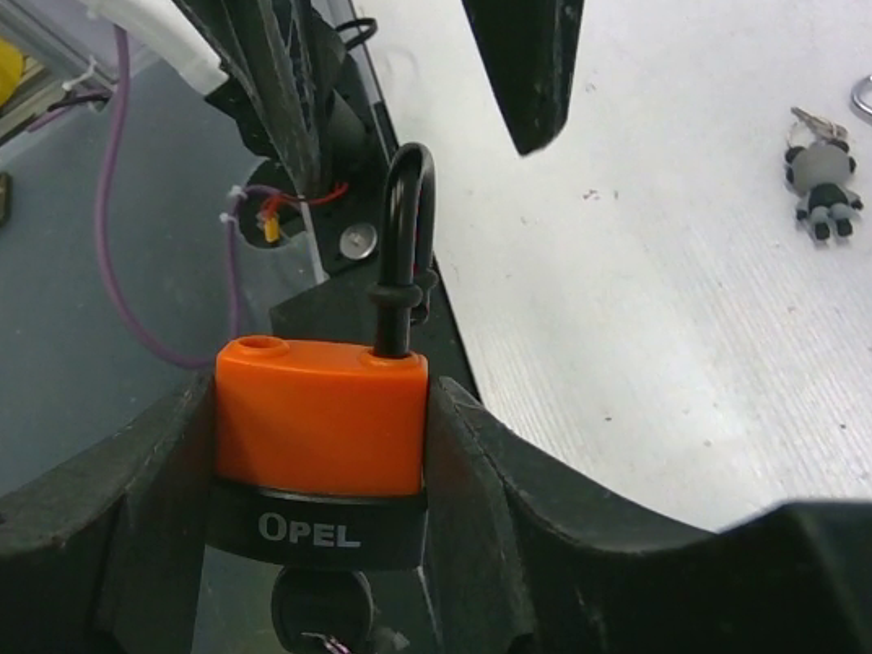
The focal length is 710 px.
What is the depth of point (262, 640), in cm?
44.6
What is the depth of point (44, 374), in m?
0.66
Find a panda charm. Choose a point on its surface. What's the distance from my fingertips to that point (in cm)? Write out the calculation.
Where the fingertips would meet: at (319, 388), depth ≈ 14.9 cm
Panda charm: at (819, 165), depth ≈ 37.2 cm
Forward = object depth − fingertip depth = 37.2 − 14.9 = 22.3 cm
Right of the fingertips ≈ 26.2 cm
Down from the fingertips ≈ -9.1 cm
Straight-line distance = √(forward² + right² + down²) = √(22.3² + 26.2² + (-9.1)²) = 35.6 cm
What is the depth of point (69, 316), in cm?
67.3
